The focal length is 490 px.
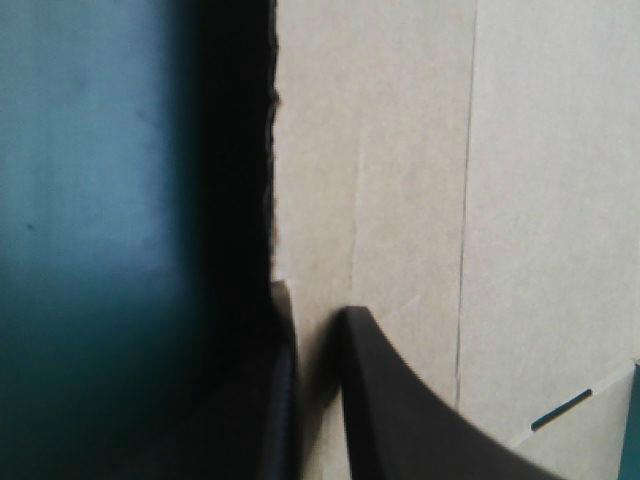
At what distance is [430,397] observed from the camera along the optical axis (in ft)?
0.259

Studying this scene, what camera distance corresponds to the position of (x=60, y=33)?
77mm

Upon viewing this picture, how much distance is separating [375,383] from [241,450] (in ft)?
0.089

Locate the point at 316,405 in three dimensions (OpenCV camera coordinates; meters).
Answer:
(0.000, 0.043, 0.111)

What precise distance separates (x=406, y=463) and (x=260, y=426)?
2.1 cm

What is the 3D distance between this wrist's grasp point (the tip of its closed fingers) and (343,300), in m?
0.012

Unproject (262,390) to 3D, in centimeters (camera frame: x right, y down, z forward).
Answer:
(-0.9, 2.9, 8.1)

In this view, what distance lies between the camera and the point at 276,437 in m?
0.068

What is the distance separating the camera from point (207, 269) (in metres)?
0.097

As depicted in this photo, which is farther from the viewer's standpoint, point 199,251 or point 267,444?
point 199,251

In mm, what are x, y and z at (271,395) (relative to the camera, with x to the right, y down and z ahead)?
(-7, 29, 79)

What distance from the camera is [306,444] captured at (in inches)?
4.28

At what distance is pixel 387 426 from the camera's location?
70 millimetres

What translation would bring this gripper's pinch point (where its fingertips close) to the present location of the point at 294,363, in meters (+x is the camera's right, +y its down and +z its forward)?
(-0.006, -0.003, -0.025)

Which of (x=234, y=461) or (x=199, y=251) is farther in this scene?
(x=199, y=251)

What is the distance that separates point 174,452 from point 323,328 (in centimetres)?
5.3

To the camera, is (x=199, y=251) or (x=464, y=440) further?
(x=199, y=251)

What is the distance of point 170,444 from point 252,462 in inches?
0.49

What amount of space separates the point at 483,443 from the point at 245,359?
0.145 feet

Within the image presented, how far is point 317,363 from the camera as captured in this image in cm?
11.1

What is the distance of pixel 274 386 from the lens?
0.270 feet

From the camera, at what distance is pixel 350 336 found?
0.100 m
